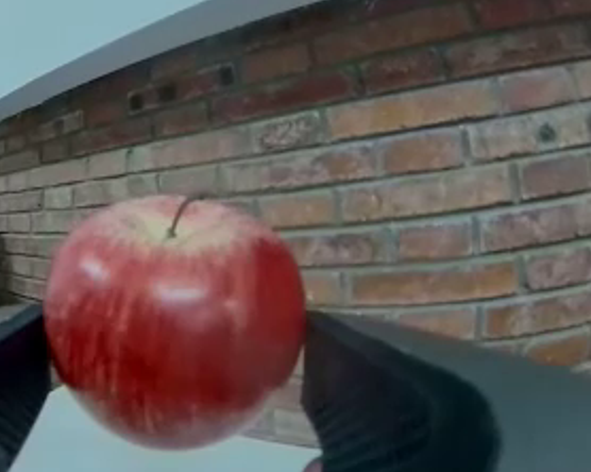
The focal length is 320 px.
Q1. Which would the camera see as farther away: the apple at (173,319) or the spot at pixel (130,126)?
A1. the spot at pixel (130,126)

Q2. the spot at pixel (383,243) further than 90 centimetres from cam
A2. no

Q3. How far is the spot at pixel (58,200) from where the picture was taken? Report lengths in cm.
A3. 59 centimetres

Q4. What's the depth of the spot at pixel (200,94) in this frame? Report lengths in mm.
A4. 486 millimetres

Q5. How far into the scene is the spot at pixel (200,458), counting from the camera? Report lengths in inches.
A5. 19 inches

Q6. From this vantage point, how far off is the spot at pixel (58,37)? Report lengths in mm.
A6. 375 millimetres

